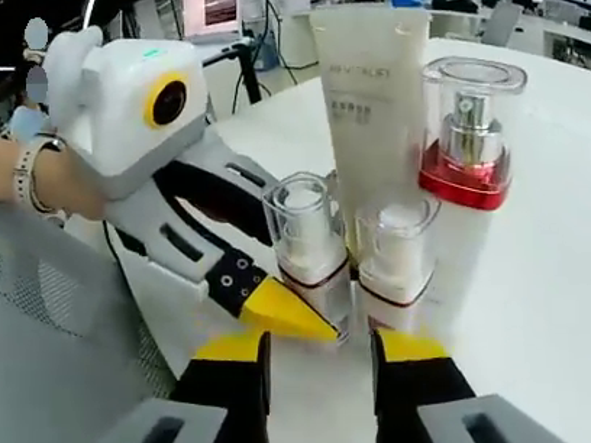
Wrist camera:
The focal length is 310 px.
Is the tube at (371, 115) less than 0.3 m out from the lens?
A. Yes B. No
A.

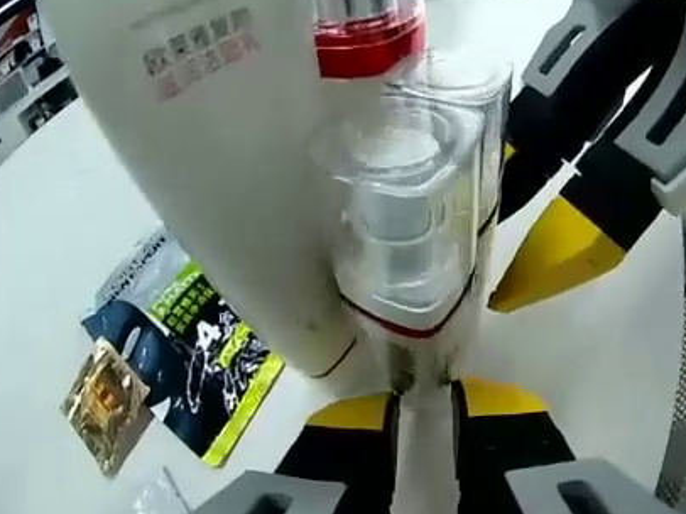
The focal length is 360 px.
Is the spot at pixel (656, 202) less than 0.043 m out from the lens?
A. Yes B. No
B.

